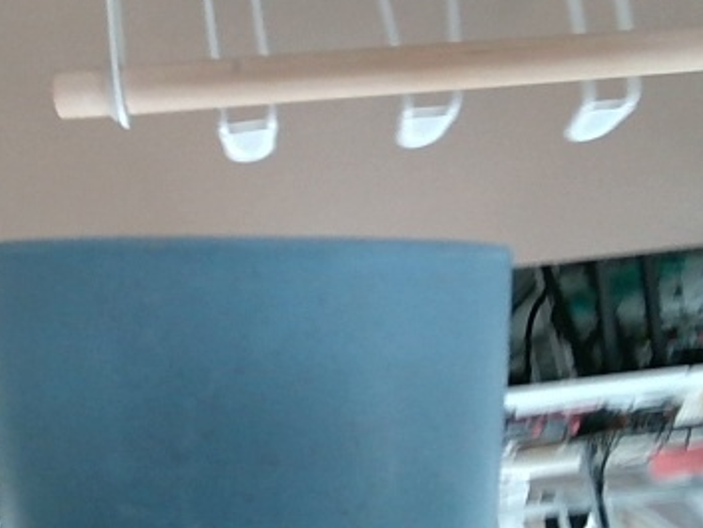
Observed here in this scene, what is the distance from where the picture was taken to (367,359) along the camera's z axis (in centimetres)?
8.9

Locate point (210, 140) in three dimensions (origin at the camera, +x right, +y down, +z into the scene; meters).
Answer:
(-0.107, -0.093, 0.583)

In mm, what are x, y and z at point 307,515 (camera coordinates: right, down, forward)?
(-5, 29, 88)

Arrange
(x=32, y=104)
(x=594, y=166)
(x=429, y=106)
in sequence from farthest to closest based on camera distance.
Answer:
1. (x=594, y=166)
2. (x=32, y=104)
3. (x=429, y=106)

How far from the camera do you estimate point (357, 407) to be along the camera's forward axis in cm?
8.9

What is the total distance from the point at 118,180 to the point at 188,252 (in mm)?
564

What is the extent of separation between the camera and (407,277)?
3.57 inches

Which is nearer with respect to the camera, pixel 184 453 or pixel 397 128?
pixel 184 453

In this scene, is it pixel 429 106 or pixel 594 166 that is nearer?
pixel 429 106

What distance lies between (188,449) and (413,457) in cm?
2.7

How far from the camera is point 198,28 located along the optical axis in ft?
1.52

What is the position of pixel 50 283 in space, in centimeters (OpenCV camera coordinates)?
(-3.4, 0.2, 8.5)

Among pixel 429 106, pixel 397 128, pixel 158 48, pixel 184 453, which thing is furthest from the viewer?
pixel 397 128

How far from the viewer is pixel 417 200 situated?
2.424 ft

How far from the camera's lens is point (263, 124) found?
0.28m

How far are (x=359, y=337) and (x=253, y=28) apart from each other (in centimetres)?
41.5

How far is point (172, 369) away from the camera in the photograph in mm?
83

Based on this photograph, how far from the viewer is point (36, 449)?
3.54 inches

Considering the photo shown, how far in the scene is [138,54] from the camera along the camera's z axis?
47.5 centimetres

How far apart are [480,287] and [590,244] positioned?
864 millimetres

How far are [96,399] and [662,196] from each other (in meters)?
0.82

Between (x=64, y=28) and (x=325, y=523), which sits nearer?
(x=325, y=523)
